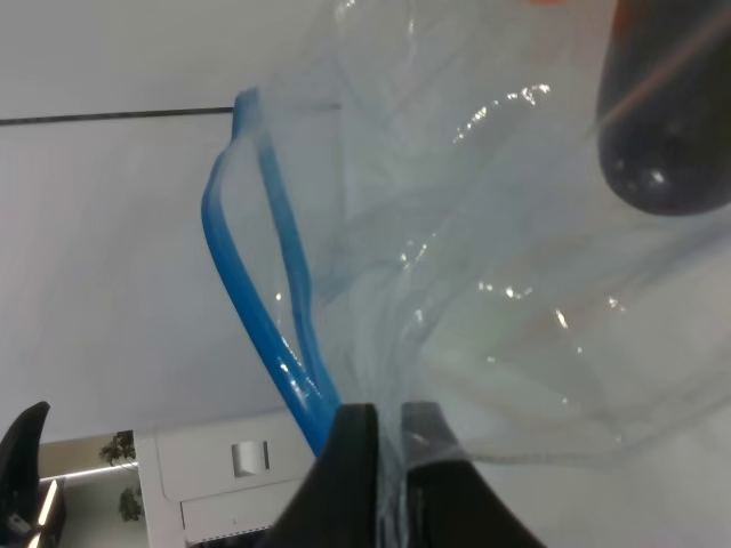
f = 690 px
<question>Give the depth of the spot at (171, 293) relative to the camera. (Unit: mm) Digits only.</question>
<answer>686</answer>
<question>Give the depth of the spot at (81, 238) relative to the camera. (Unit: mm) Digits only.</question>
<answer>650</answer>
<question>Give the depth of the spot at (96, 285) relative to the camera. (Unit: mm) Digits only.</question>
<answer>668</answer>
